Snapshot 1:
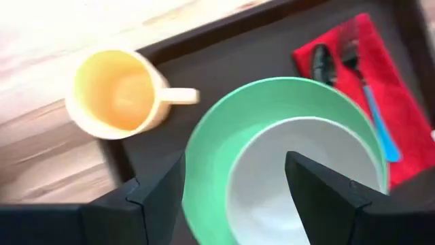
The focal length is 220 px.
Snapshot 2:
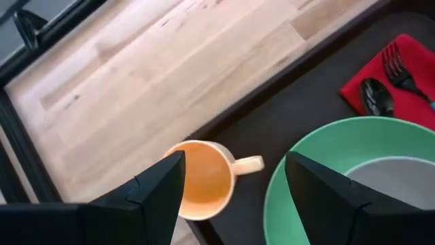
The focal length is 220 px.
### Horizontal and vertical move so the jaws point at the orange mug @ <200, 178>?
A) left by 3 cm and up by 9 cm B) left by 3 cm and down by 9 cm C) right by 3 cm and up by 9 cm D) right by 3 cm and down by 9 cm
B

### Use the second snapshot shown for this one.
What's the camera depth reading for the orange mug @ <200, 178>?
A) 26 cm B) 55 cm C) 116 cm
A

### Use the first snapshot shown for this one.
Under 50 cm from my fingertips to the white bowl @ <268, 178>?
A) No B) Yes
B

